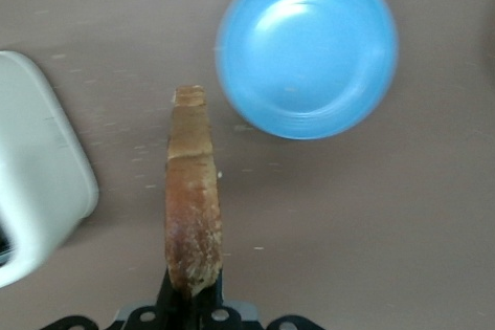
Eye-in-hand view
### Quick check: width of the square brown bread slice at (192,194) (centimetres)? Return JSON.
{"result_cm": 1.8}

